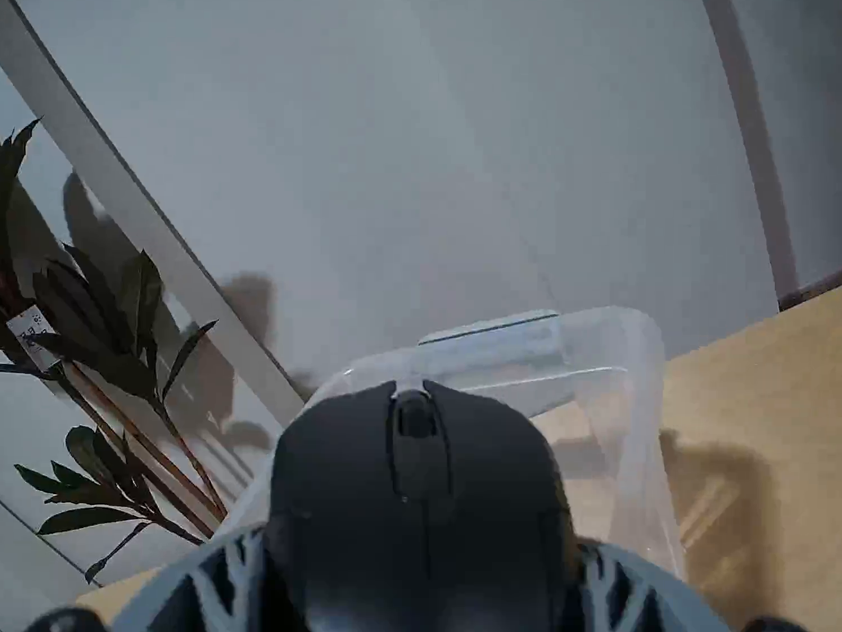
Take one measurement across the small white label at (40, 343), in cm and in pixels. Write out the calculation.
True size ≈ 12.7 cm
Endpoints: (21, 313), (54, 365)
Size in the image = sqrt((54 - 21)^2 + (365 - 313)^2) = 62 px
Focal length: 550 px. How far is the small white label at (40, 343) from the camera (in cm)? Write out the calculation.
Distance from the camera = focal length * true size / size in the image = 550 * 12.7 / 62 = 112.7 cm
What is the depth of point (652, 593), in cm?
9.0
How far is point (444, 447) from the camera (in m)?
0.102
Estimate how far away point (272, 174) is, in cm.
134.0
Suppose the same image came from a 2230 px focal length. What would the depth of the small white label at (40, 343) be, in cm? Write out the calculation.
Distance from the camera = focal length * true size / size in the image = 2230 * 12.7 / 62 = 456.8 cm
